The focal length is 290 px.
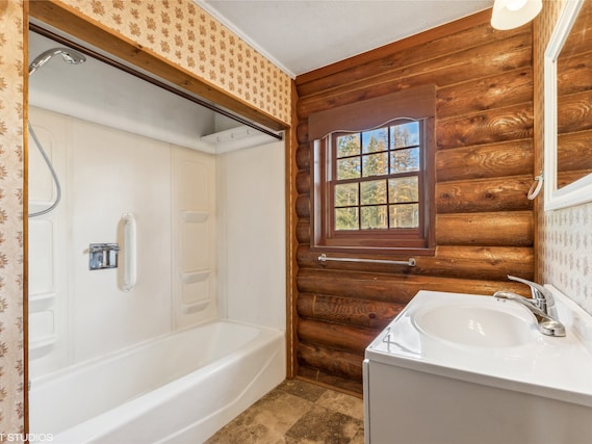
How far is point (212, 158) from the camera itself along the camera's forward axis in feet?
9.16

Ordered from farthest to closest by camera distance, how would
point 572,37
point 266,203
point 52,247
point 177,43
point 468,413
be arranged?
1. point 266,203
2. point 52,247
3. point 177,43
4. point 572,37
5. point 468,413

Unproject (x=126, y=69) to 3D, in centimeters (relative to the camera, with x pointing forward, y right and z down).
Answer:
(138, -80, -72)

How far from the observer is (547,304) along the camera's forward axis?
1.07m

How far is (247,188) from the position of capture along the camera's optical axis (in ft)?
8.40

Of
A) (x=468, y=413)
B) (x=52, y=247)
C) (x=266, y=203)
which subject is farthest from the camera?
(x=266, y=203)

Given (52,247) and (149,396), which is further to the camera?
(52,247)

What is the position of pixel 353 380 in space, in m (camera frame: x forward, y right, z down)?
(2.08, 0.42, 1.14)

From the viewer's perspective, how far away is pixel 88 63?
6.32 feet

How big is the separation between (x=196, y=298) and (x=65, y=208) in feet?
4.03

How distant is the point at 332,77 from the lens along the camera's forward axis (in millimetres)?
2212

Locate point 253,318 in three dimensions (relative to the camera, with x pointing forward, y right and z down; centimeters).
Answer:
(251, -37, 84)

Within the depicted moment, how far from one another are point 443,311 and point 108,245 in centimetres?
214

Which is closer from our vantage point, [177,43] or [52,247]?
[177,43]

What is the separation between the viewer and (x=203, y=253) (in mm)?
2704

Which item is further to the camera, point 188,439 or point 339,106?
point 339,106

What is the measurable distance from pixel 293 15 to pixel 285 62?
492 mm

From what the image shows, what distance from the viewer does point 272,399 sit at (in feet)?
6.77

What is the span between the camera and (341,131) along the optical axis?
2.14 m

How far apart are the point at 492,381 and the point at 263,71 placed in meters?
2.15

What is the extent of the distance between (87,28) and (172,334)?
213cm

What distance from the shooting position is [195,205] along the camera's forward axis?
8.66 feet

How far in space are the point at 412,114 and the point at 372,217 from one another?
0.74m
